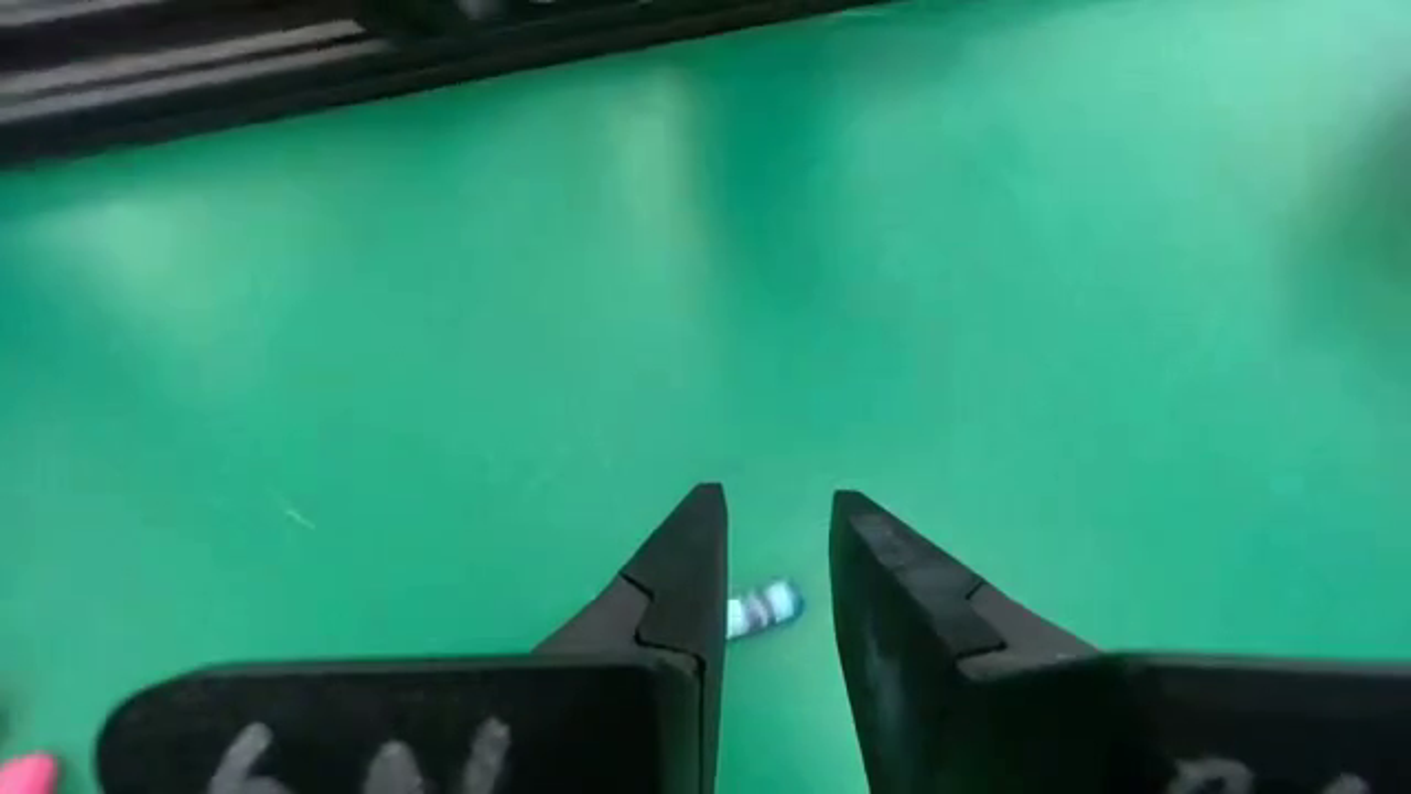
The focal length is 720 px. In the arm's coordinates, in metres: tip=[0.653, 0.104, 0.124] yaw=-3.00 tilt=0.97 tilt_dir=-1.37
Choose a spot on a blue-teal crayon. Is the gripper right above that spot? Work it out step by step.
Blue-teal crayon: pixel (763, 612)
Going straight down, the gripper lands at: (781, 657)
Error right in the picture ≈ -0.004 m
Error up in the picture ≈ 0.010 m
Picture right, in the arm's axes = (cos(yaw), sin(yaw)) = (cos(-3.00), sin(-3.00)) = (-0.990, -0.141)
Picture up, in the arm's axes = (-sin(yaw), cos(yaw)) = (0.141, -0.990)
Move = error right × picture right + error up × picture up = -0.004 × (-0.990, -0.141) + 0.010 × (0.141, -0.990) = (0.005, -0.009) m
New position = tip + move = (0.653, 0.104) + (0.005, -0.009) = (0.658, 0.095) m
Distance to move = √(0.005² + (-0.009)²) = 0.010 m
Lined up (within 0.02 m)? 0.010 < 0.02, so yes
